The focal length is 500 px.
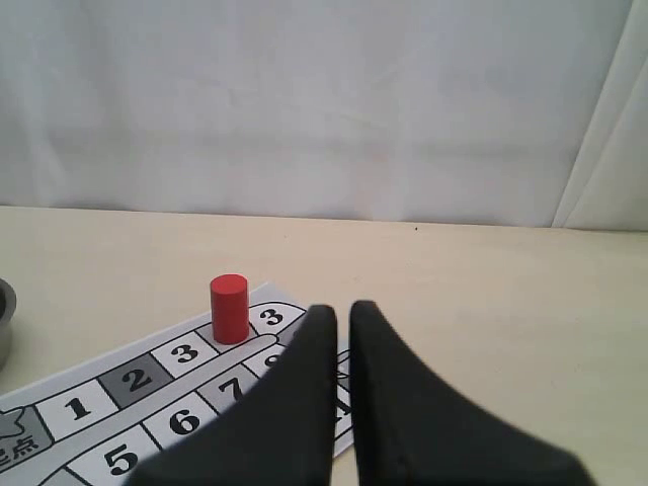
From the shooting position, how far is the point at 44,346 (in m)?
0.445

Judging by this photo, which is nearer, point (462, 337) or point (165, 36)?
point (462, 337)

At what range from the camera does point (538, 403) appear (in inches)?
16.14

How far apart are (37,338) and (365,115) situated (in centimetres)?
45.4

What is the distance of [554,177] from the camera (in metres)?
0.704

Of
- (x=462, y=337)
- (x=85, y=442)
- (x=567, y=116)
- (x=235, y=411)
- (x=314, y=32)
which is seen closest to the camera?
(x=235, y=411)

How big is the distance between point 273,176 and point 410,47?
0.823 ft

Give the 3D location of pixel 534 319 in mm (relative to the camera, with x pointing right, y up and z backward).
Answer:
(218, -99, -518)

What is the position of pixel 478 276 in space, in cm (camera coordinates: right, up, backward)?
(18.4, -6.4, -59.4)

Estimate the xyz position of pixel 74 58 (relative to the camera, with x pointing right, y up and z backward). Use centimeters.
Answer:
(-31.5, 20.9, -64.0)

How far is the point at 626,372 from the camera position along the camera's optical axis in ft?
1.476

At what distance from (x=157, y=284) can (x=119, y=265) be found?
0.208 feet

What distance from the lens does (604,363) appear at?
1.505 feet

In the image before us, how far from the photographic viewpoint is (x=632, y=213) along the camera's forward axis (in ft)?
2.378

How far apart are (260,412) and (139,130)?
2.214ft

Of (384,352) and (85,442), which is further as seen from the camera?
(85,442)

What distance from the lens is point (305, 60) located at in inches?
25.14

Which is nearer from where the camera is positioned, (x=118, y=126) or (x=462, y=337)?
(x=462, y=337)

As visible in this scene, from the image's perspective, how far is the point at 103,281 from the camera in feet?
1.792

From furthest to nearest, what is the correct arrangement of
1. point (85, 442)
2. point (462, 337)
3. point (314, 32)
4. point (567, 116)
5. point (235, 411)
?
point (567, 116) → point (314, 32) → point (462, 337) → point (85, 442) → point (235, 411)

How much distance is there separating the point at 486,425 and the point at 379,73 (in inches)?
24.51

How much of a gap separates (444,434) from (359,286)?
503 millimetres

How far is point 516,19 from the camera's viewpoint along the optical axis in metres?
0.613
